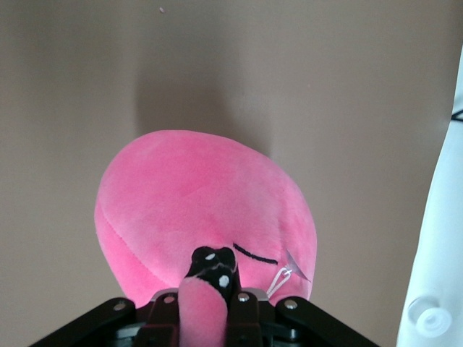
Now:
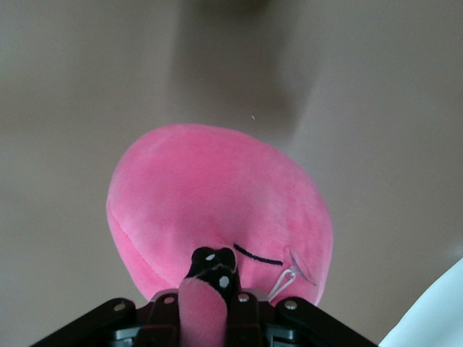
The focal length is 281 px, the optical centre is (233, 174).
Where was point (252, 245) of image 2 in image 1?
moved
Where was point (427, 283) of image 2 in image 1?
[427, 172]
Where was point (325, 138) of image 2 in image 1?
[249, 15]
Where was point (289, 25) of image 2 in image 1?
out of view
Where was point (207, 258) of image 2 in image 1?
moved
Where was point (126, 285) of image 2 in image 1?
[61, 305]
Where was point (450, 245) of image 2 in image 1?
[432, 113]
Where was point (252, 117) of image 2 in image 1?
[161, 10]
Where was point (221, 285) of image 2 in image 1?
moved
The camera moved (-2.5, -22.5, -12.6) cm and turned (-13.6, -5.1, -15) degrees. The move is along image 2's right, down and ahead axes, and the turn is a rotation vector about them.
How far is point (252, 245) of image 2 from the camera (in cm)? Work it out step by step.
In image 1: it moved, so can't triangulate
Depth by eye ≈ 17.2 cm
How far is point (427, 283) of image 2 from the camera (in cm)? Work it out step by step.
In image 1: (427, 172)
Lens distortion: small
Without the rotation = (427, 172) rotated by (13.6, 5.1, 15) degrees = (470, 161)
Parallax in y = 161 − 283 = -122 px
Pixels from centre = 161 − 174 = -13 px
Depth = (focal length × move down − pixels from centre × move ahead) ÷ parallax = (281 × (-22.5) − (-13) × (-12.6)) ÷ (-122) = (-6322.5 − 163.8) ÷ (-122) = -6486.3 ÷ (-122) = 53.2 cm
